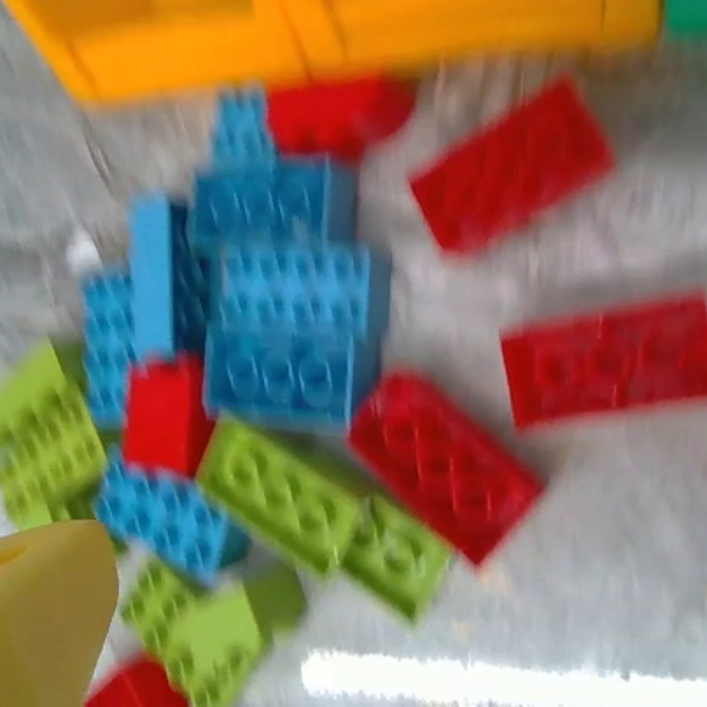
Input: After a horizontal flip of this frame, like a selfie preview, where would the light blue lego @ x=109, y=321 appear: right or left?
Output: right
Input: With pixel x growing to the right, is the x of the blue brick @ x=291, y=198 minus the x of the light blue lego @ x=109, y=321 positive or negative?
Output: positive
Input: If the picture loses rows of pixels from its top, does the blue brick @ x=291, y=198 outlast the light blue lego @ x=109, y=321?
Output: no
